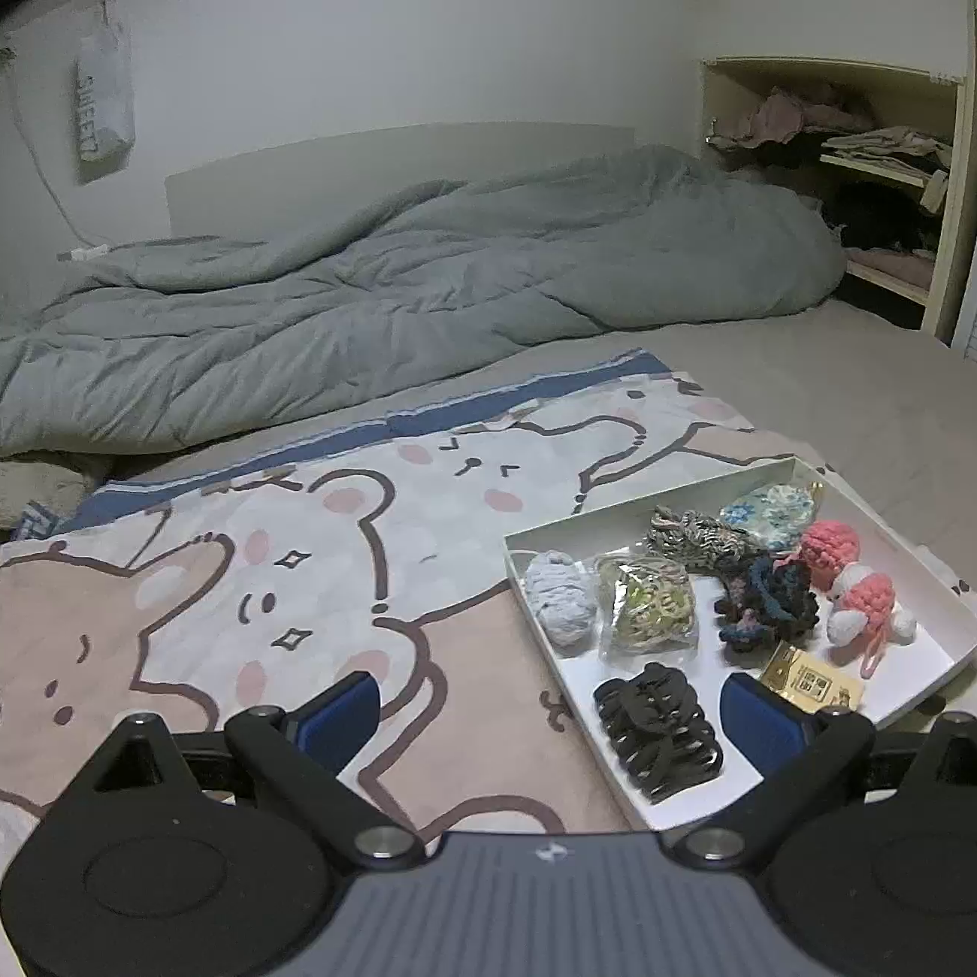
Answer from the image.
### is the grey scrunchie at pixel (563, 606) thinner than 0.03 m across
no

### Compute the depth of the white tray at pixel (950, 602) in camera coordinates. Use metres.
Approximately 0.378 m.

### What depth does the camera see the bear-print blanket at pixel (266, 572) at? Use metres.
It's roughly 0.483 m from the lens.

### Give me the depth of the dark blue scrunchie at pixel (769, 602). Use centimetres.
Its depth is about 38.3 cm.

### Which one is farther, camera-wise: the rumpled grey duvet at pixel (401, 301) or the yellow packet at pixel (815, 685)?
The more distant is the rumpled grey duvet.

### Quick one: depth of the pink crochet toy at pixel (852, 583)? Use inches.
Estimated at 15.5 in.

